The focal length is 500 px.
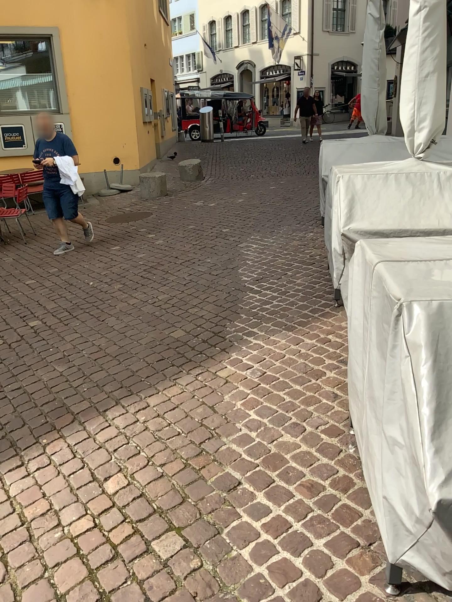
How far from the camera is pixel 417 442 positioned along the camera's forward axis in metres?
1.13

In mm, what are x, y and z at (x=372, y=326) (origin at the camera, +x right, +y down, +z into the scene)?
(490, 108, 1668)

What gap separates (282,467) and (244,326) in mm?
1500

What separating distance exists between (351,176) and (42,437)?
254 centimetres

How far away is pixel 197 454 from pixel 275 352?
100 centimetres

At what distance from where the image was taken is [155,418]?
2.57 metres

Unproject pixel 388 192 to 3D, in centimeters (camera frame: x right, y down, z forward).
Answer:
(110, -68, 337)

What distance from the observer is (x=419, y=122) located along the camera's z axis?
349 centimetres

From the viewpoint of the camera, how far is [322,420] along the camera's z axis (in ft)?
7.79

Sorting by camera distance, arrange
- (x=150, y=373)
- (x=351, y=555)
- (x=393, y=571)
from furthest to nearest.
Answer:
1. (x=150, y=373)
2. (x=351, y=555)
3. (x=393, y=571)

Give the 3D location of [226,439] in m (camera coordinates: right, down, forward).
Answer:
(0.00, 0.68, 2.34)

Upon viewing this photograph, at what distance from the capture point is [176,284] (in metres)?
4.57

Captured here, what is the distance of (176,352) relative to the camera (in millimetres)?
3271

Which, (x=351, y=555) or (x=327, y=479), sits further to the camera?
(x=327, y=479)

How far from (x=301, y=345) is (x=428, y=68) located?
208 cm

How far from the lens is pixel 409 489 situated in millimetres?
1204

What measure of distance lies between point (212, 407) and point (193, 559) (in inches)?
37.9

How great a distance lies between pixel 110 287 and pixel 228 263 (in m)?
1.16

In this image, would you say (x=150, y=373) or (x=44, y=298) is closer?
(x=150, y=373)

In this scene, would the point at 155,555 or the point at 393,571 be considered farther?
the point at 155,555

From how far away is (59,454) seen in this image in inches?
93.7

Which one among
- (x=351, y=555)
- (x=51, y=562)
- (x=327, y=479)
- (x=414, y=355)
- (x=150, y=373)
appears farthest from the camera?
(x=150, y=373)

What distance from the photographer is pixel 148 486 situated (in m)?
2.09
